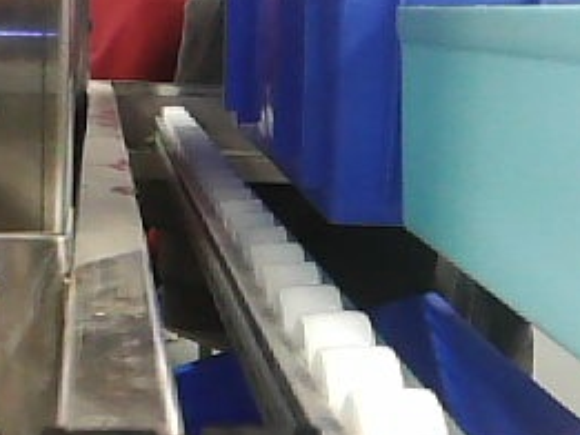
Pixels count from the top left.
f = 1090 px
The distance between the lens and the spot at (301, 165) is 59 cm.
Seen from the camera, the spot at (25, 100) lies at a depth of 29 cm.
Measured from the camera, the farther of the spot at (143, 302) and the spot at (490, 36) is the spot at (490, 36).
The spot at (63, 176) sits 31 cm from the camera.
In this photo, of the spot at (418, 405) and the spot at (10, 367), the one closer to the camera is the spot at (418, 405).
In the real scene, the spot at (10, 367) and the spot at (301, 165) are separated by 30 cm, point to point.
